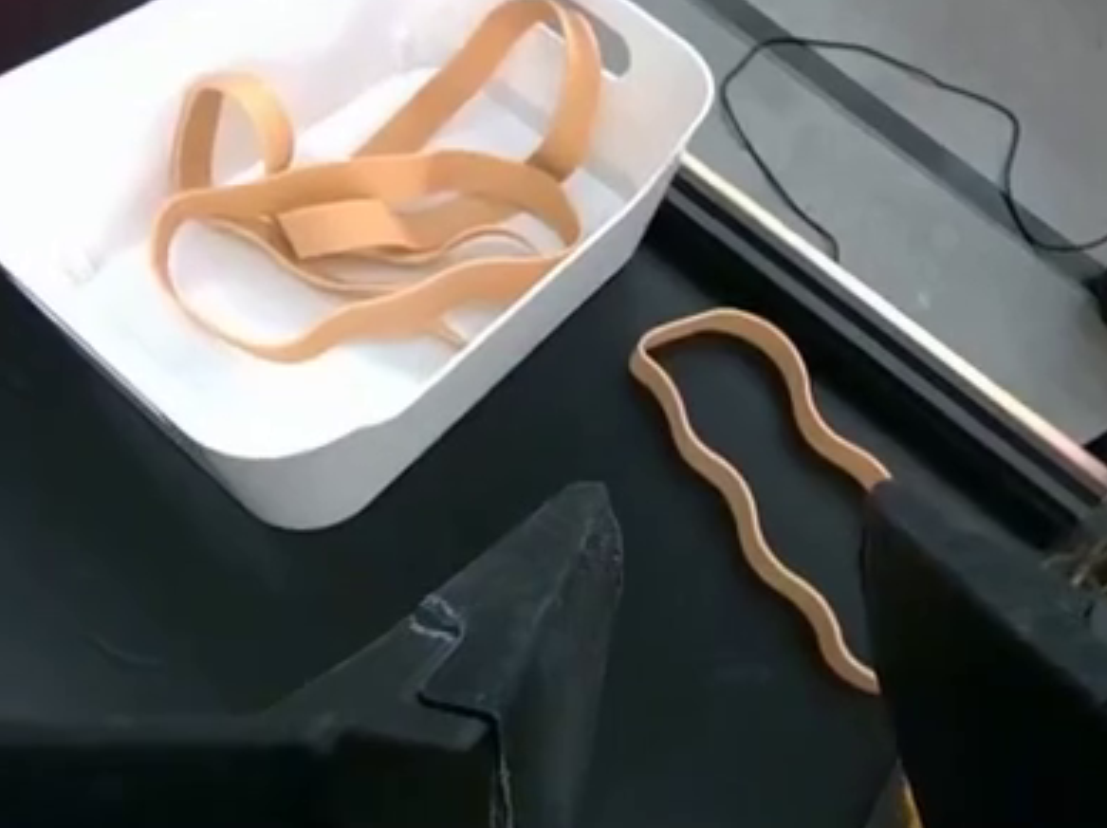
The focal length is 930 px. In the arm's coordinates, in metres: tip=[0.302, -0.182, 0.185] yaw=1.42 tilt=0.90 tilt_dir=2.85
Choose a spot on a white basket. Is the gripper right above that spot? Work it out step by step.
White basket: pixel (342, 9)
Spot straight below the gripper: (583, 757)
Error right in the image ≈ -0.101 m
Error up in the image ≈ 0.225 m
Image right, in the arm's axes = (cos(yaw), sin(yaw)) = (cos(1.42), sin(1.42)) = (0.150, 0.989)
Image up, in the arm's axes = (-sin(yaw), cos(yaw)) = (-0.989, 0.150)
Move = error right × image right + error up × image up = -0.101 × (0.150, 0.989) + 0.225 × (-0.989, 0.150) = (-0.238, -0.066) m
Goal = tip + move = (0.302, -0.182) + (-0.238, -0.066) = (0.064, -0.248) m
Distance to move = √((-0.238)² + (-0.066)²) = 0.247 m
Lined up (within 0.02 m)? 0.247 ≥ 0.02, so no
